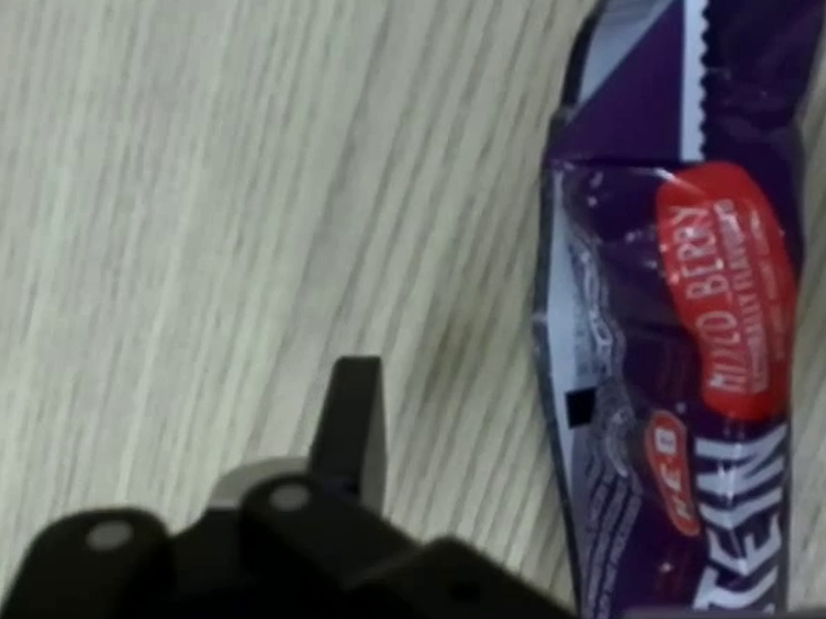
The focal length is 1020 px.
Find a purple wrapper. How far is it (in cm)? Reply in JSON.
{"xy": [671, 237], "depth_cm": 13.4}
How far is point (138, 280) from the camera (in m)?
0.184
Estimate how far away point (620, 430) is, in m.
0.152
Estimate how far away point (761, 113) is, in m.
0.135
